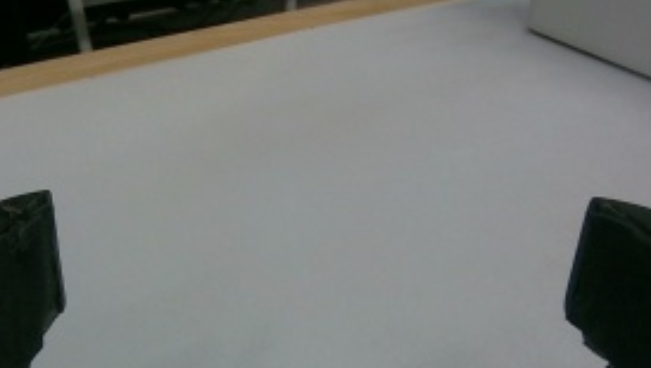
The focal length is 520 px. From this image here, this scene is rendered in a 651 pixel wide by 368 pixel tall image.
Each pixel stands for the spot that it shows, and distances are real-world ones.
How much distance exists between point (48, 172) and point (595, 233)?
283 millimetres

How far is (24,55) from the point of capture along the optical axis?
1.500 meters

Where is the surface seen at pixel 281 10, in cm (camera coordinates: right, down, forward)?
(-17.0, -65.5, 195.4)

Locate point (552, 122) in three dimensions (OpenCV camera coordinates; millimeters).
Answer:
(149, -41, 362)

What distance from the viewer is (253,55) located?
1.384 feet

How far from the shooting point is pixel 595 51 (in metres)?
0.442

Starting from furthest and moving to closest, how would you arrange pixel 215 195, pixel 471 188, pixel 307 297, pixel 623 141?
pixel 623 141
pixel 471 188
pixel 215 195
pixel 307 297

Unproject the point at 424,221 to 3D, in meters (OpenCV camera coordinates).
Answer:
(0.050, 0.020, 0.273)

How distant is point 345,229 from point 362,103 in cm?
13.2

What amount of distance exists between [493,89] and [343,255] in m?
0.212

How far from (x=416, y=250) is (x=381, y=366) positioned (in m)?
0.069

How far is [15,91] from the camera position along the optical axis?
15.13 inches

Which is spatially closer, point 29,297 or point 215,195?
point 29,297

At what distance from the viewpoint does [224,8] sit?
2236mm

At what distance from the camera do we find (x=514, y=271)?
25.0cm

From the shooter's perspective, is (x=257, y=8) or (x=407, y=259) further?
(x=257, y=8)

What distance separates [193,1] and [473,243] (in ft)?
7.194

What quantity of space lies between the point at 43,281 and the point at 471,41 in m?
0.446

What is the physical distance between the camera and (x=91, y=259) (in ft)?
0.767

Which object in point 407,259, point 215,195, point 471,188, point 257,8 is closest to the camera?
point 407,259

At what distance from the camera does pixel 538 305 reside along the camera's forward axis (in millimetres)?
235

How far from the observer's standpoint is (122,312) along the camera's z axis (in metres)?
0.212

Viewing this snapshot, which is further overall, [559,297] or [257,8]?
[257,8]
